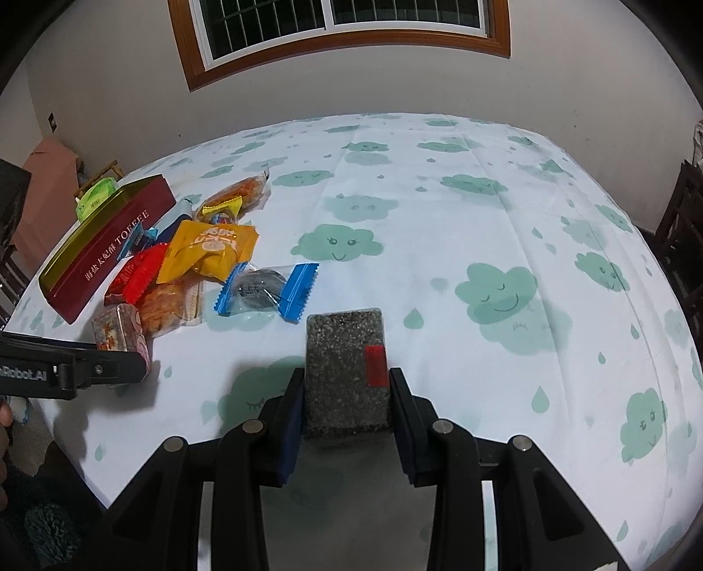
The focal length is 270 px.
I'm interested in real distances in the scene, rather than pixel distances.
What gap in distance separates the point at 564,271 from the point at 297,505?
232 mm

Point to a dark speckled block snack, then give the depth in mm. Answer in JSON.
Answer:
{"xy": [345, 374], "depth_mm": 107}

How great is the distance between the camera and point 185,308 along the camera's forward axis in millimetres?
178

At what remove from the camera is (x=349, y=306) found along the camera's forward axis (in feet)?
0.531

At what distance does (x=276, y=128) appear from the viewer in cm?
50.0

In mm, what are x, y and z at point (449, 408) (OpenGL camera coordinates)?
(49, -50, -116)

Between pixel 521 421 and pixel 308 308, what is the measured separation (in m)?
0.137

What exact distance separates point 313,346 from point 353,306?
5.3 centimetres

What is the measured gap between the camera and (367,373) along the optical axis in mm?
106

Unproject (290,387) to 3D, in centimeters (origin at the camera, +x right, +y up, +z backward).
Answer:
(-2.2, -3.2, -10.0)

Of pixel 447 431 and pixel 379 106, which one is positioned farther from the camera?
pixel 379 106

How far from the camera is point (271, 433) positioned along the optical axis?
7.5 centimetres

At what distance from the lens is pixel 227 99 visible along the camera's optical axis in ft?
3.190

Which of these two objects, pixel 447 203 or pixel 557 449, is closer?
pixel 557 449

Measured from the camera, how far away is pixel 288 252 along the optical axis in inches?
7.94

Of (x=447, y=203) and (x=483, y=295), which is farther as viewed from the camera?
(x=447, y=203)

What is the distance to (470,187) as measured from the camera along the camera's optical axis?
23.7cm

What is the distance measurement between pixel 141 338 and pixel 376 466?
6.58 inches

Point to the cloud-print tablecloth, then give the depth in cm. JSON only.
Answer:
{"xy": [483, 219], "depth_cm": 20.3}
